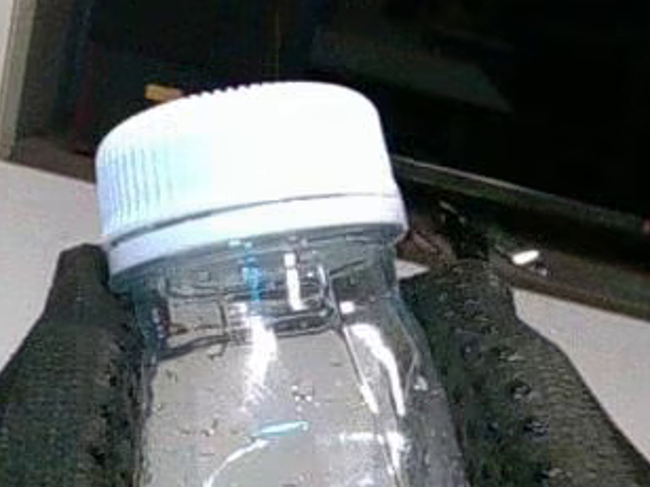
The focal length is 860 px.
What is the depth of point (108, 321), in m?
0.09
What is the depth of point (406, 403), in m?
0.08
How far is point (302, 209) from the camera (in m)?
0.08
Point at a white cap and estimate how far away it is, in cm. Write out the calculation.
Position in the image: (275, 159)
Edges: (98, 191), (385, 151)
Size in pixels = √((385 − 98)² + (191 − 151)²) = 290 px
Real size ≈ 3.0 cm
Depth = focal length × real size / size in pixels = 860 × 3.0 / 290 = 8.9 cm
